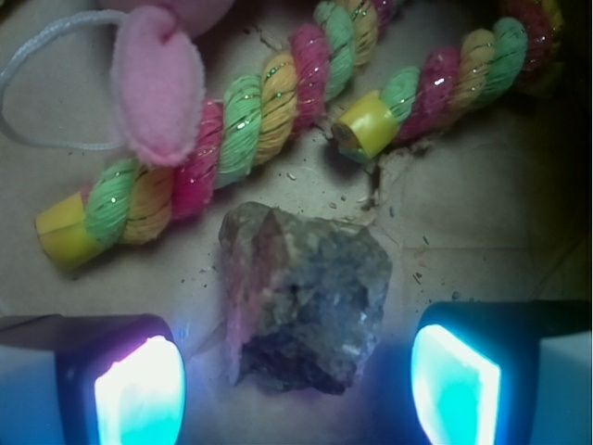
How wide is the rock from the gripper's point of view? 0.030 meters
I'd like the distance from the camera to the rock. 0.047 meters
